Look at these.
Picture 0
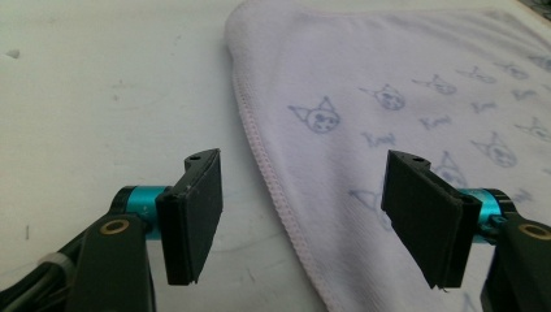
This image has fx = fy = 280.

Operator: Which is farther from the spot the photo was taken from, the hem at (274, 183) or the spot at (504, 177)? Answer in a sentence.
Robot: The spot at (504, 177) sits farther back.
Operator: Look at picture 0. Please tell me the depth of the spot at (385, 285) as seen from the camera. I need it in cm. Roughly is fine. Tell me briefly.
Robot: About 12 centimetres.
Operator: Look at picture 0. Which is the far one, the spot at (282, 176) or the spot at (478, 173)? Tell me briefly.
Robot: Probably the spot at (478, 173).
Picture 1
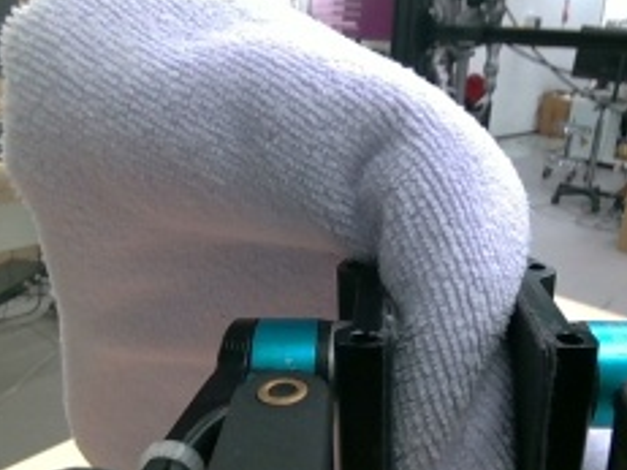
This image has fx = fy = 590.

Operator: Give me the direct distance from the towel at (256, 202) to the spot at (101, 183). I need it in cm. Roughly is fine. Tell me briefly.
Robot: Close to 3 centimetres.
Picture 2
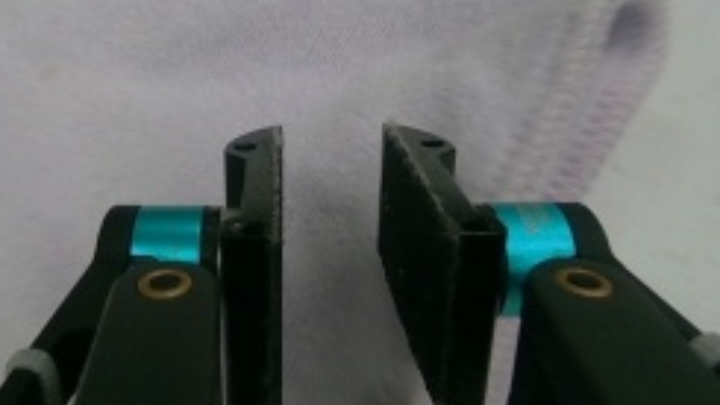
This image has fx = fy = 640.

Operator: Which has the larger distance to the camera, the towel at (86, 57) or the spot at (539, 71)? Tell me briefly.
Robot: the towel at (86, 57)
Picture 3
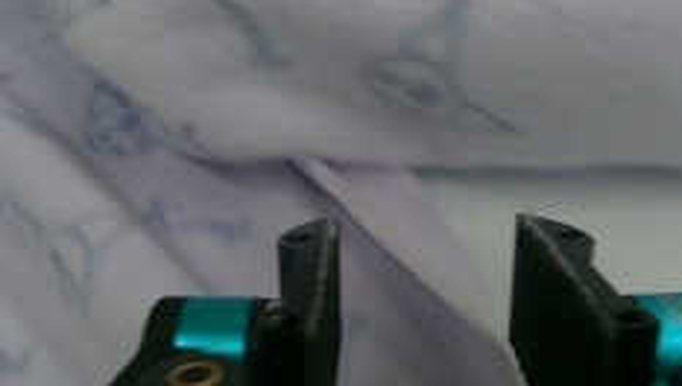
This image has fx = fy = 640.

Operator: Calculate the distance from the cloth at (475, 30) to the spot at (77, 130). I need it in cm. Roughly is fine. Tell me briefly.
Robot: Around 9 centimetres.
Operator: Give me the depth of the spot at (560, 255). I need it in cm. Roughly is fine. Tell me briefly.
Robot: About 8 centimetres.
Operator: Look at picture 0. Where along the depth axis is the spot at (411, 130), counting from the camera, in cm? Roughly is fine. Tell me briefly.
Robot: 18 centimetres from the camera.
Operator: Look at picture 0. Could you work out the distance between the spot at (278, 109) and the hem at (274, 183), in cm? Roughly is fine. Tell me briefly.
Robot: Roughly 5 centimetres in a straight line.
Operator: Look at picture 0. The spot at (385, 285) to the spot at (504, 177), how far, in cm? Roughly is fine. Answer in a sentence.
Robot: They're about 12 centimetres apart.
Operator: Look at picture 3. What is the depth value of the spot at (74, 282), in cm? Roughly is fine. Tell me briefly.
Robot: Depth: 12 centimetres.
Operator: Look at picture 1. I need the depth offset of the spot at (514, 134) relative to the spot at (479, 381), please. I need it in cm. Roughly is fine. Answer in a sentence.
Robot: It's 482 centimetres farther away.
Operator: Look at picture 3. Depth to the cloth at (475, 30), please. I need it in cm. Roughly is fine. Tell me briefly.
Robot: About 12 centimetres from the camera.
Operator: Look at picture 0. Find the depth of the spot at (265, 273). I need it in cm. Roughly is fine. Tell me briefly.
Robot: Somewhere near 11 centimetres.
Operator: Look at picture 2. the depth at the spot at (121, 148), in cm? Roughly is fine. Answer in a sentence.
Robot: The spot at (121, 148) sits about 17 centimetres away.
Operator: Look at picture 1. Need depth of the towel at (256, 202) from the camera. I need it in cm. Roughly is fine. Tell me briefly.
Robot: Around 10 centimetres.
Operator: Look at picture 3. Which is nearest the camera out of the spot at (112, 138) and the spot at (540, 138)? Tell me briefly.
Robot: Closer: the spot at (540, 138)
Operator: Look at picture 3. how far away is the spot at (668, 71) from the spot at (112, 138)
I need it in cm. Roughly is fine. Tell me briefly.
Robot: ~12 centimetres
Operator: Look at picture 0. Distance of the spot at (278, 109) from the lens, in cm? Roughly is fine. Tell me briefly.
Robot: 16 centimetres, roughly.
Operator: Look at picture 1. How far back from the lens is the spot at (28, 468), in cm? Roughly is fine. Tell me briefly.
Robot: About 47 centimetres from the camera.
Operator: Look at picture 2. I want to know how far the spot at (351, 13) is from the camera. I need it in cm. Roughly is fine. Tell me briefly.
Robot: Estimated at 19 centimetres.
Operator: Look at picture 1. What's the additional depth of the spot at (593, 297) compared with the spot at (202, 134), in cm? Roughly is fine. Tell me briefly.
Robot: Something like 219 centimetres.
